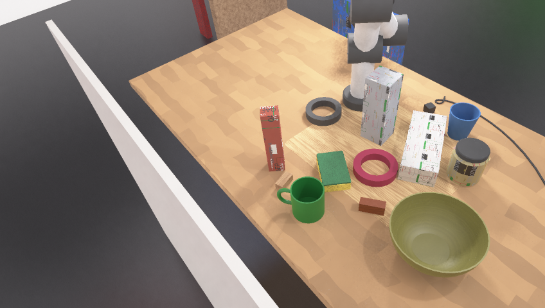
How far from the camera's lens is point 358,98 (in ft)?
3.869

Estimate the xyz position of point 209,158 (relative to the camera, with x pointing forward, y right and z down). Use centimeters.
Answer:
(111.7, -18.4, 1.4)

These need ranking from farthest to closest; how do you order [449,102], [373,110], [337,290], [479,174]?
[449,102] > [373,110] > [479,174] > [337,290]

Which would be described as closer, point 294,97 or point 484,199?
point 484,199

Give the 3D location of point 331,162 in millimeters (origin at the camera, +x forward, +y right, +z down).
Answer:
(1014, 157, 23)

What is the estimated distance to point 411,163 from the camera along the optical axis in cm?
95.5

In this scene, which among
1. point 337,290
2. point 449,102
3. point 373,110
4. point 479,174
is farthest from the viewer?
point 449,102

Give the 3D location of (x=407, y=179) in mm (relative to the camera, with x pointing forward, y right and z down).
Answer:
(982, 346, 67)

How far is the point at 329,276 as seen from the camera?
835mm

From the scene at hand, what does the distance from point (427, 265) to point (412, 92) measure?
1.992ft

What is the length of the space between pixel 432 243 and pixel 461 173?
7.72 inches

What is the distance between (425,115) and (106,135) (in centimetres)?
226.0

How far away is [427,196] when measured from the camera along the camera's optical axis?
0.865 metres

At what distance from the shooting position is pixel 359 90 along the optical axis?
115.8 cm

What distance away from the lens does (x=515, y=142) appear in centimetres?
103.4

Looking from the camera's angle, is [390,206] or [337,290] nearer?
[337,290]

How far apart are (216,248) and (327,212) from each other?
432mm

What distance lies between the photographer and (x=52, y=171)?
8.177ft

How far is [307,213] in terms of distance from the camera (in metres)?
0.903

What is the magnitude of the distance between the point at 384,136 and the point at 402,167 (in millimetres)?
134

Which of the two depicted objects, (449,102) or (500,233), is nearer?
(500,233)

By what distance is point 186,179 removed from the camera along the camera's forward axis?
7.610ft

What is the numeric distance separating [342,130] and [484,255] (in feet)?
1.692
